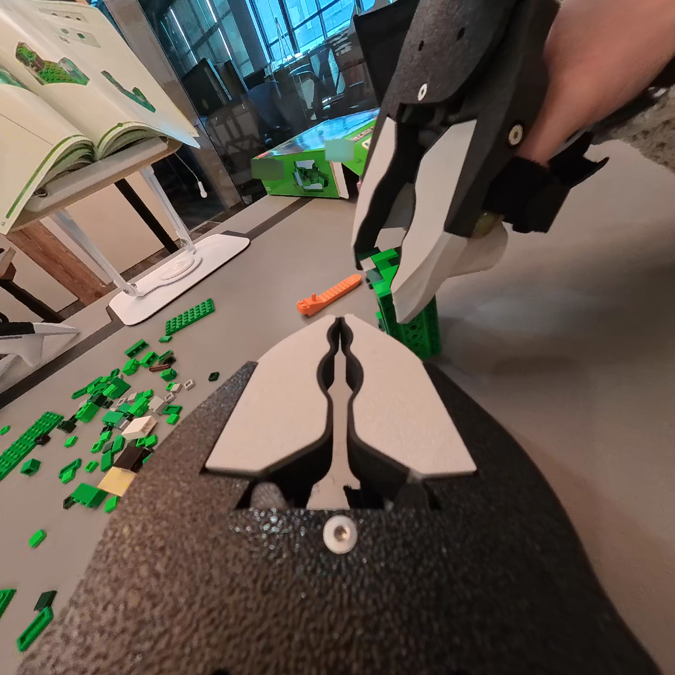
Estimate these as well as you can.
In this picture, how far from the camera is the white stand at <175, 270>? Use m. The depth is 0.463 m.
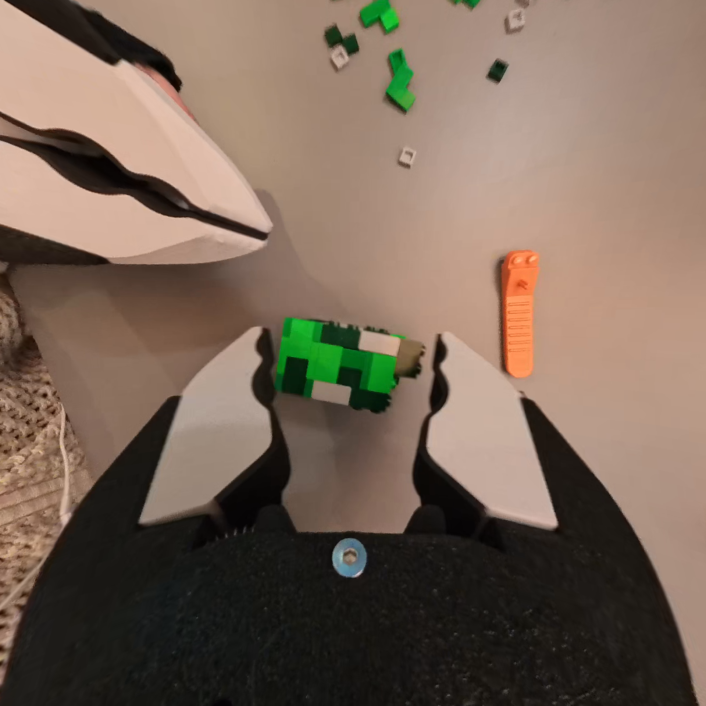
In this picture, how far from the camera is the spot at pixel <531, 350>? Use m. The depth is 0.176 m.
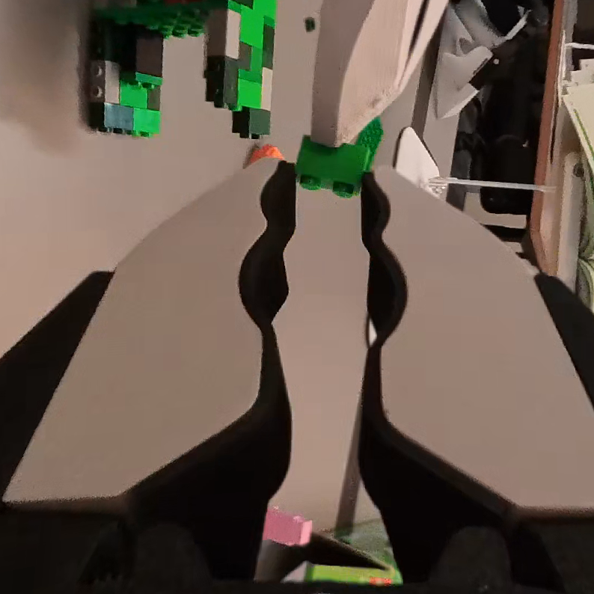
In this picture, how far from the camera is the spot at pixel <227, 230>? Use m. The depth is 0.103 m.
